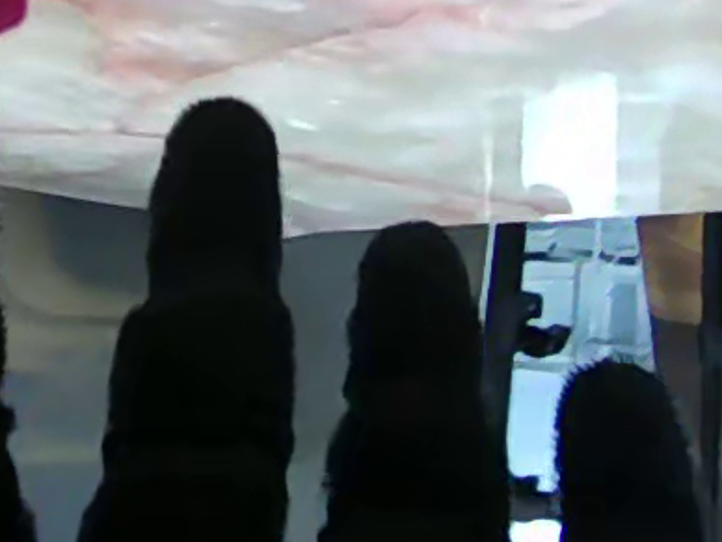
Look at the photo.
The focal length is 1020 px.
* **the spot at pixel (475, 60) z-depth:** 21.9 cm
* **relative depth the spot at pixel (293, 79) wrt the spot at pixel (229, 429):** 12.5 cm
* **the spot at pixel (40, 481) → the spot at pixel (53, 218) length:** 13.5 cm
